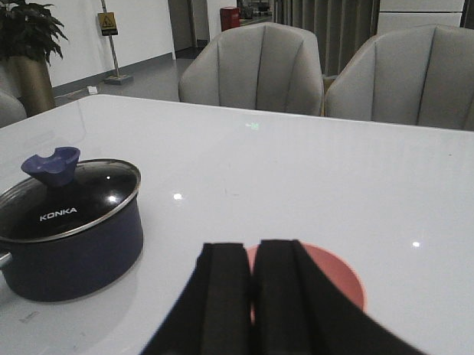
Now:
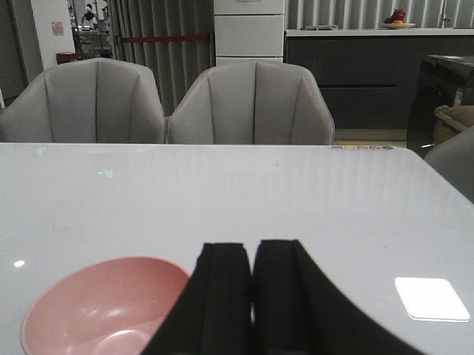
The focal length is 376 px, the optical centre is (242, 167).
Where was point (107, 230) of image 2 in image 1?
[271, 202]
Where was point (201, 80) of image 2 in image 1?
[367, 48]
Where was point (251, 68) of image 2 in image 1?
[428, 35]
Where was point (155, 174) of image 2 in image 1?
[314, 149]
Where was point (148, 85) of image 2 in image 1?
[310, 52]
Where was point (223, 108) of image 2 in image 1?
[387, 78]
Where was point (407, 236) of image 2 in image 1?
out of view
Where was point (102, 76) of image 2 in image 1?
[267, 41]
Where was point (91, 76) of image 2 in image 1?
[258, 41]
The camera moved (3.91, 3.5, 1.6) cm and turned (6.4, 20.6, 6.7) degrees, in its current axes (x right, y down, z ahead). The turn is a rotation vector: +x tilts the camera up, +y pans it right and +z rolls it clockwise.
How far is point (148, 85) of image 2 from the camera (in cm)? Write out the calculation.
In image 1: (310, 52)
Lens distortion: small
Without the rotation = (310, 52) rotated by (-6.4, -20.6, -6.7) degrees = (162, 97)
Parallax in x = 162 - 148 = 14 px
Pixels from centre = 162 - 242 = -80 px
Depth = (focal length · move right - pixels from centre · move ahead) / parallax = (376 · 3.91 - (-80) · 1.6) / 14 = (1470.16 - (-128)) / 14 = 1598.16 / 14 = 114.2 cm
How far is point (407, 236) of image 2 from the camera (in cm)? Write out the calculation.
In image 1: out of view, so can't triangulate
Depth ≈ 51.2 cm
